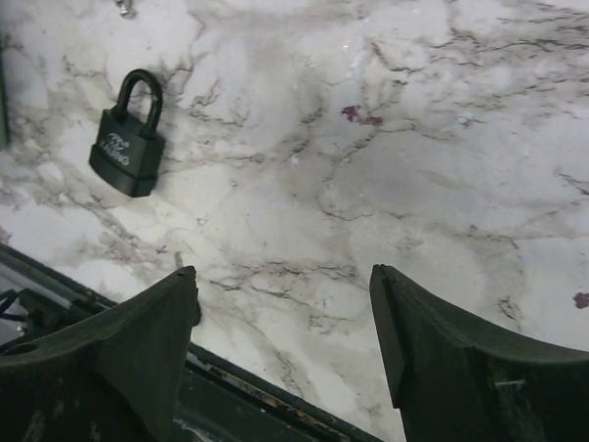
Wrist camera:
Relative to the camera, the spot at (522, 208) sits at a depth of 19 centimetres.
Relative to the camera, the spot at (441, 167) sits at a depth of 20 centimetres.
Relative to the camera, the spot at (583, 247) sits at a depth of 18 centimetres.
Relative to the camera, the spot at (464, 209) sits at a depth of 20 centimetres.
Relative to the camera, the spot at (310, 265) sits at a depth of 26 centimetres.
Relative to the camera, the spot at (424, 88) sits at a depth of 20 centimetres.
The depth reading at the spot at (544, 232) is 18 centimetres.
